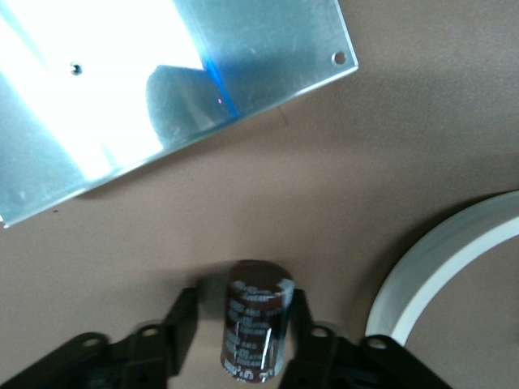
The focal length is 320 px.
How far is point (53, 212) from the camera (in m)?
0.146
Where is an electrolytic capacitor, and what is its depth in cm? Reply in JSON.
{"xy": [257, 319], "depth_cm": 13.0}
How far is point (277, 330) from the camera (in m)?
0.134
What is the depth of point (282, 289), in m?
0.132
